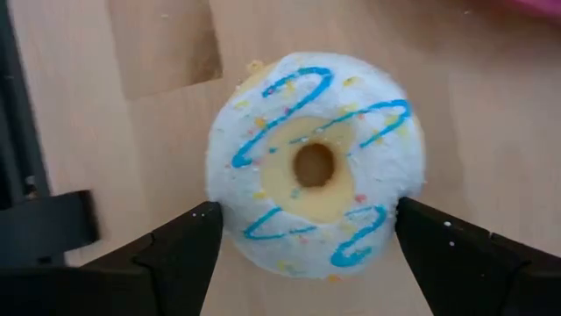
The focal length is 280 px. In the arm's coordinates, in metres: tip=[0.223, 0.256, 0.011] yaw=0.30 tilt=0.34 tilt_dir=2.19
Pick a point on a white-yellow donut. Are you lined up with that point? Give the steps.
White-yellow donut: pixel (316, 171)
Going straight down, the gripper lands at: (308, 207)
Offset right in the image ≈ 0.003 m
Offset up in the image ≈ 0.014 m
Image right, in the arm's axes = (cos(yaw), sin(yaw)) = (cos(0.30), sin(0.30)) = (0.955, 0.296)
Image up, in the arm's axes = (-sin(yaw), cos(yaw)) = (-0.296, 0.955)
Move = offset right × image right + offset up × image up = 0.003 × (0.955, 0.296) + 0.014 × (-0.296, 0.955) = (-0.001, 0.014) m
Goal = tip + move = (0.223, 0.256) + (-0.001, 0.014) = (0.222, 0.270) m
Length of the move = √((-0.001)² + 0.014²) = 0.014 m
Lined up (within 0.02 m)? 0.014 < 0.02, so yes
